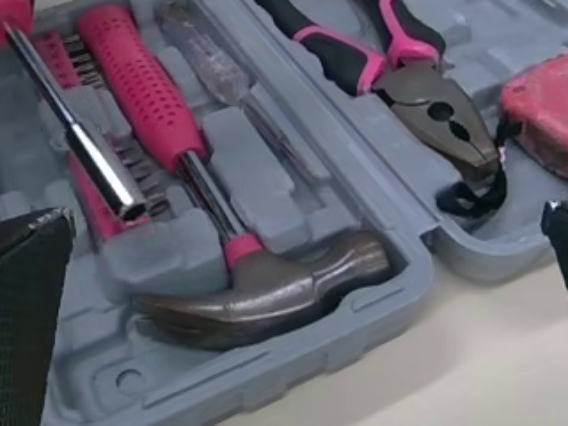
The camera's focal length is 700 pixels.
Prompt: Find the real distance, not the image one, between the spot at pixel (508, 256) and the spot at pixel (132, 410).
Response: 11.4 centimetres.

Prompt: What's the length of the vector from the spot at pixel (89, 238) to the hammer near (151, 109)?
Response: 5.8 centimetres.

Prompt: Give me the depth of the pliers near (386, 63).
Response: 27.7 centimetres.

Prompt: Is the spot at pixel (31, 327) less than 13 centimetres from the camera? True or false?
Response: True.

